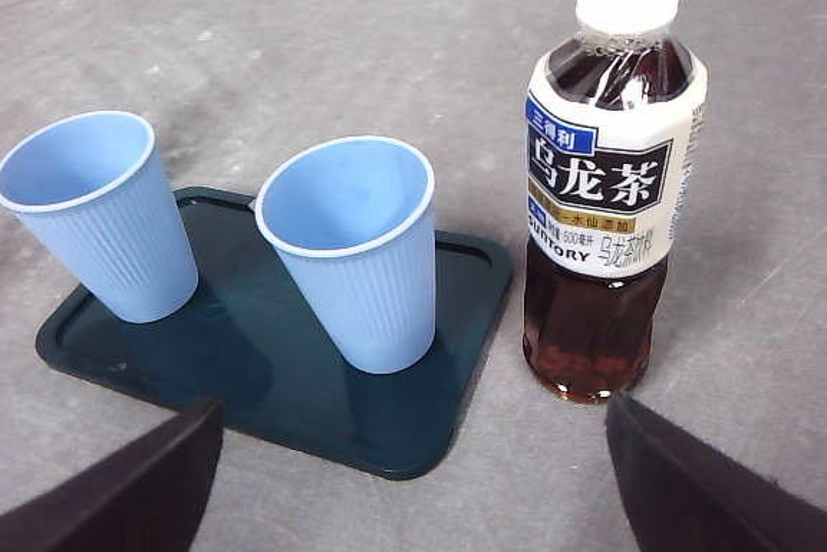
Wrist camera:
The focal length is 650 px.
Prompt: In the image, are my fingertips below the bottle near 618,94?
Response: Yes.

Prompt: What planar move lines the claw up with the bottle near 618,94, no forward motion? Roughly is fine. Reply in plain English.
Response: To aim the arm at the bottle near 618,94, jog it 64 mm to the right and 47 mm up.

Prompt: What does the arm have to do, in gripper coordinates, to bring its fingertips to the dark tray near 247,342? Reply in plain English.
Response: Using the gripper's own axes, the move from the fingertips to the dark tray near 247,342 is 96 mm to the left, 106 mm down and 226 mm forward.

